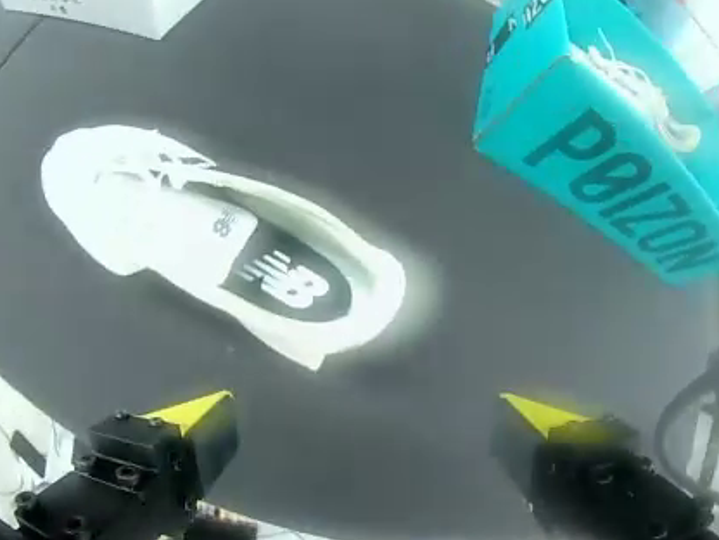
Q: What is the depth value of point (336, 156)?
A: 12.3 in
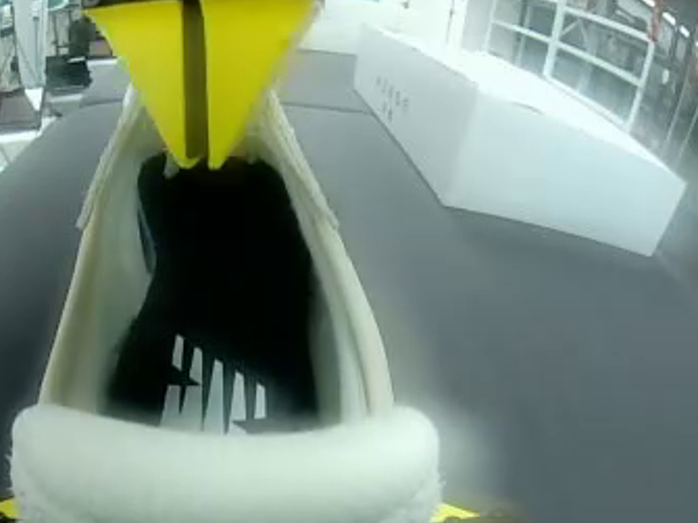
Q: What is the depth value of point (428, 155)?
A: 15.0 in
